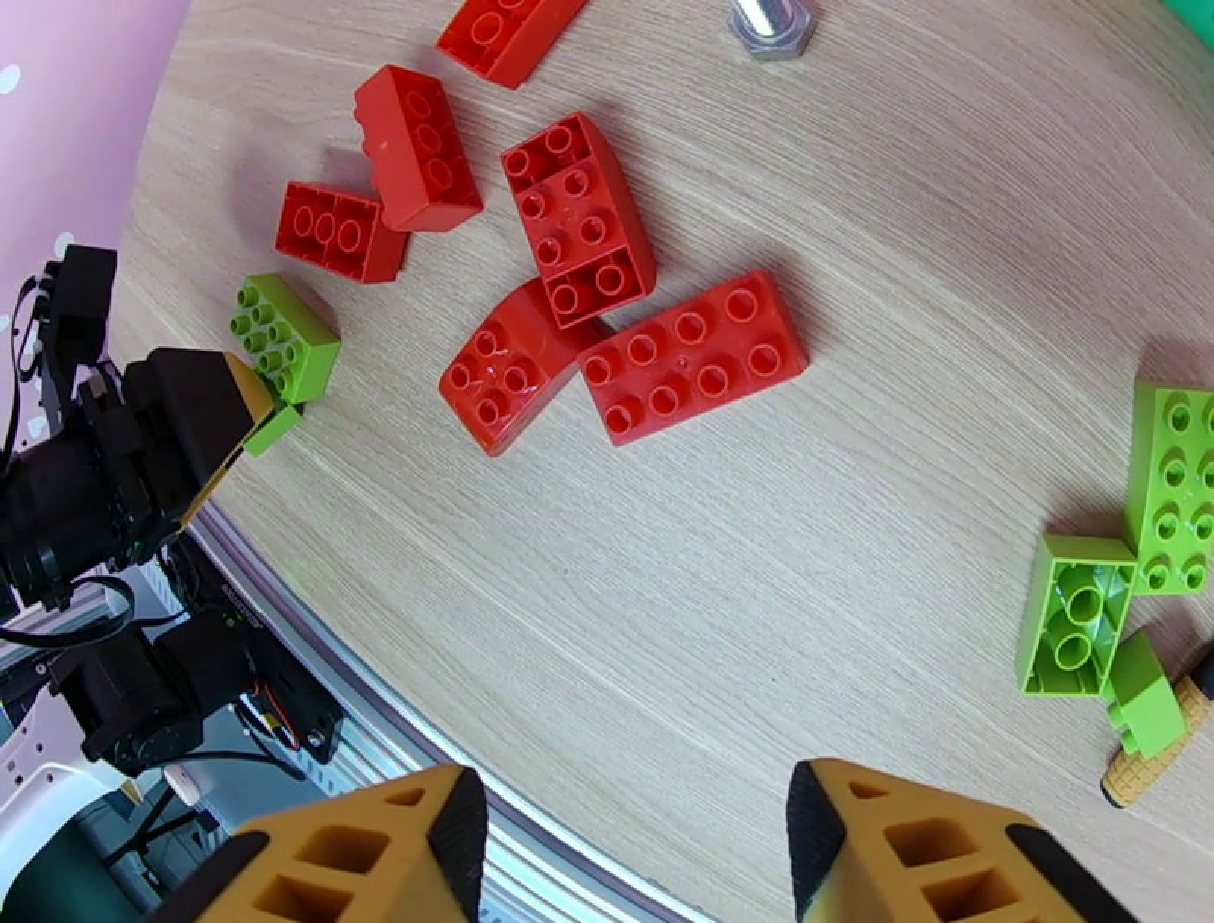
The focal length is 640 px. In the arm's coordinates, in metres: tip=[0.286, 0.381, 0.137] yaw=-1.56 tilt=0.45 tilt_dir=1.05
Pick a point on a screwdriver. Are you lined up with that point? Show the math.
Screwdriver: at (1119, 784)
Where the gripper would land: (786, 534)
Gap right in the image ≈ 0.145 m
Gap up in the image ≈ -0.080 m
Image right, in the arm's axes = (cos(yaw), sin(yaw)) = (cos(-1.56), sin(-1.56)) = (0.011, -1.000)
Image up, in the arm's axes = (-sin(yaw), cos(yaw)) = (1.000, 0.011)
Move = gap right × image right + gap up × image up = 0.145 × (0.011, -1.000) + (-0.080) × (1.000, 0.011) = (-0.078, -0.146) m
Target = tip + move = (0.286, 0.381) + (-0.078, -0.146) = (0.208, 0.235) m
Distance to move = √((-0.078)² + (-0.146)²) = 0.166 m
Lined up (within 0.02 m)? 0.166 ≥ 0.02, so no
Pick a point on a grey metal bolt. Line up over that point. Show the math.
Grey metal bolt: at (773, 31)
Where the gripper would land: (786, 534)
Gap right in the image ≈ 0.000 m
Gap up in the image ≈ 0.159 m
Image right, in the arm's axes = (cos(yaw), sin(yaw)) = (cos(-1.56), sin(-1.56)) = (0.011, -1.000)
Image up, in the arm's axes = (-sin(yaw), cos(yaw)) = (1.000, 0.011)
Move = gap right × image right + gap up × image up = 0.000 × (0.011, -1.000) + 0.159 × (1.000, 0.011) = (0.159, 0.002) m
Target = tip + move = (0.286, 0.381) + (0.159, 0.002) = (0.445, 0.383) m
Distance to move = √(0.159² + 0.002²) = 0.159 m
Lined up to begin with (within 0.02 m)? 0.159 ≥ 0.02, so no
